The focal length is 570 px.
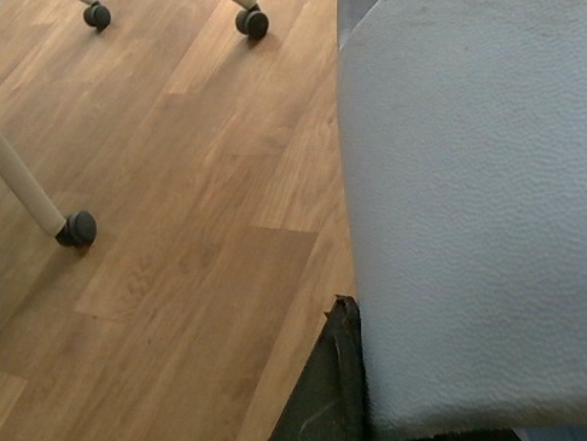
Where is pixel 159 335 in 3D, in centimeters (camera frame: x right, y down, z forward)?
(-16.3, 13.9, 70.7)

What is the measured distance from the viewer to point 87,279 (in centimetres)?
81.7

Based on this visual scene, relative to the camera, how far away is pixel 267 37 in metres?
0.97

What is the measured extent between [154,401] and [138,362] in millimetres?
60

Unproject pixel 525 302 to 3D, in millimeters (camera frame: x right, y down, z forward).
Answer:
(25, 9, 60)

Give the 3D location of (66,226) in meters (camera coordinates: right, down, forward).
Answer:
(-0.330, 0.009, 0.839)

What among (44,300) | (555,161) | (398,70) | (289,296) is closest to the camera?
(555,161)

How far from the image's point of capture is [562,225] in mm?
58

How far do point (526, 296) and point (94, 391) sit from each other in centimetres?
71.8

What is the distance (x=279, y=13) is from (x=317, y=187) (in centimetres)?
42.4

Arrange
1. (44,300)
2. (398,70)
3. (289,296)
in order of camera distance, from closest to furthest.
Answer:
(398,70)
(289,296)
(44,300)

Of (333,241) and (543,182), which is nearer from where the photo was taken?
(543,182)

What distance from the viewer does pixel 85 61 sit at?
3.912ft

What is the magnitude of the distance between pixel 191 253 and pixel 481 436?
71.9 centimetres

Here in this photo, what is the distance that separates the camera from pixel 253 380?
0.62 m

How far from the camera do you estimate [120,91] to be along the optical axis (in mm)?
1066

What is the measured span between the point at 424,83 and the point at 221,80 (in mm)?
921

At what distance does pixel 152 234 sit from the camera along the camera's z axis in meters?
0.81

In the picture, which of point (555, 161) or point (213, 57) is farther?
point (213, 57)

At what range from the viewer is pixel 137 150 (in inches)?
37.12

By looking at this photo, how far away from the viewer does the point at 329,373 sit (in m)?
0.07

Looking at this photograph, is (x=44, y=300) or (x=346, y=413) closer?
(x=346, y=413)

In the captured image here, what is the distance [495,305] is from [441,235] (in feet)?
0.04
